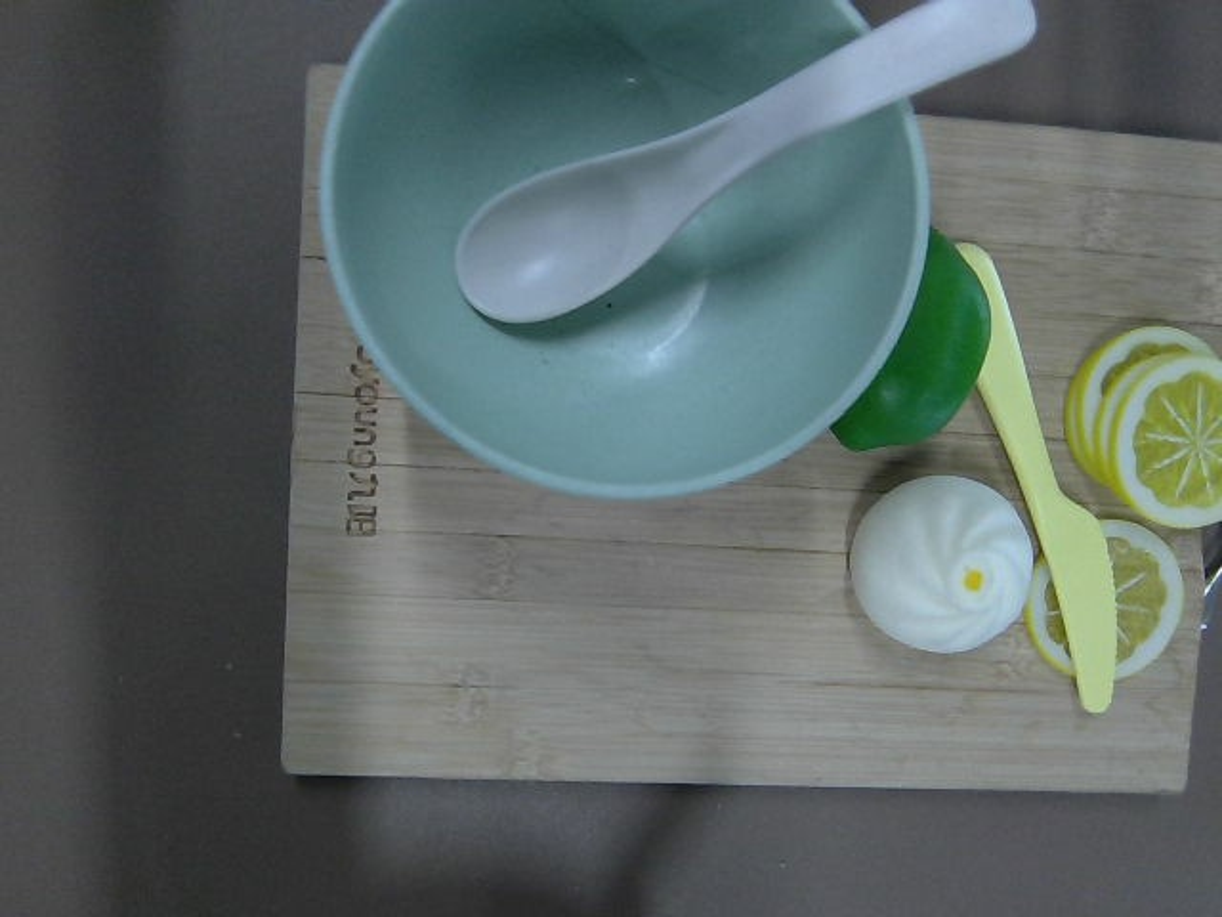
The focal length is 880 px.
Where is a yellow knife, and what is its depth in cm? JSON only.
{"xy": [1066, 530], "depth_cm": 31.2}
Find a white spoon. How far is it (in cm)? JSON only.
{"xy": [569, 230], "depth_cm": 23.4}
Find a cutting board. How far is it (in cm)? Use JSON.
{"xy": [489, 625], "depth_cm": 30.3}
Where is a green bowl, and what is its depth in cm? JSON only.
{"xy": [728, 354], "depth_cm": 24.1}
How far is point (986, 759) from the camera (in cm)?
32.0
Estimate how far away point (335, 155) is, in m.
0.19
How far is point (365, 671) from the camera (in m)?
0.30
